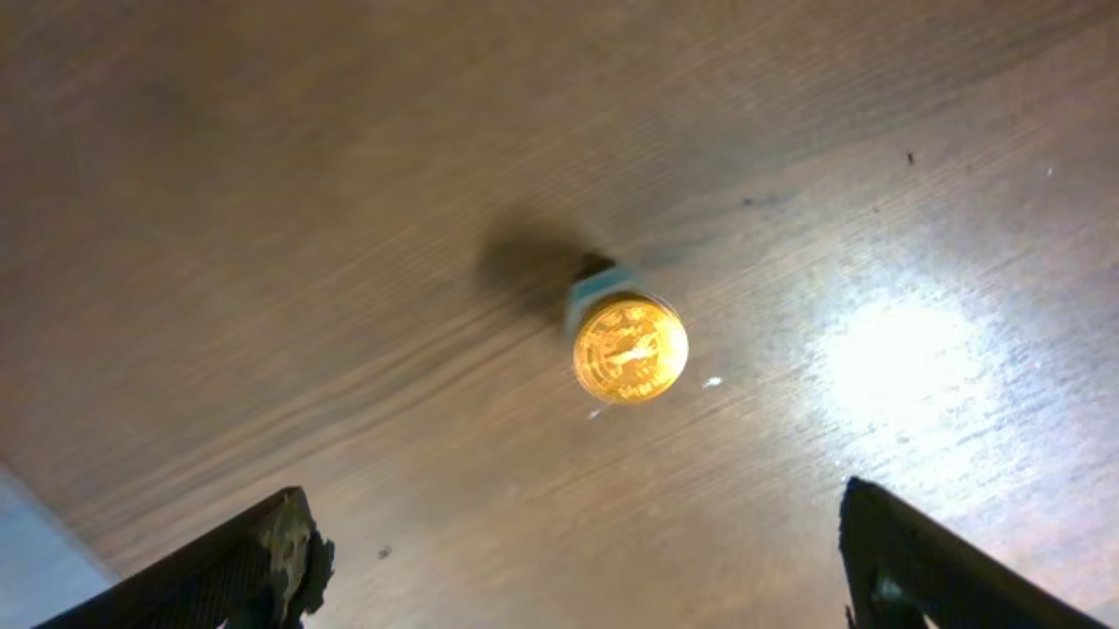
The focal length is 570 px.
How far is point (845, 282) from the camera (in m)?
0.245
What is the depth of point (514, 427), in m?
0.262
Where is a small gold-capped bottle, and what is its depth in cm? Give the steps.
Pixel: (626, 332)
Endpoints: (578, 381), (653, 297)
Span in pixels = √((653 - 578)² + (381 - 297)²) = 113 px
True span ≈ 3.9 cm
Depth = focal length × true span / span in pixels = 570 × 3.9 / 113 = 19.7 cm
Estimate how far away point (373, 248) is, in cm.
23.6
